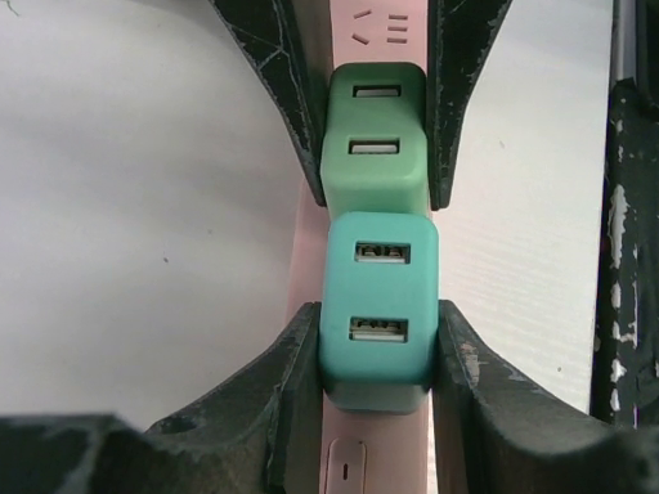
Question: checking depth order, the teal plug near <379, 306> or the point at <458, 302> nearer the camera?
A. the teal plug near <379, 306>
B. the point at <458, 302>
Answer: A

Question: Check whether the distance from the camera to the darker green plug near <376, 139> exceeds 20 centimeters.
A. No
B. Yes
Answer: A

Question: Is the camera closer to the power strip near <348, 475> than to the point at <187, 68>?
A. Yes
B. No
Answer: A

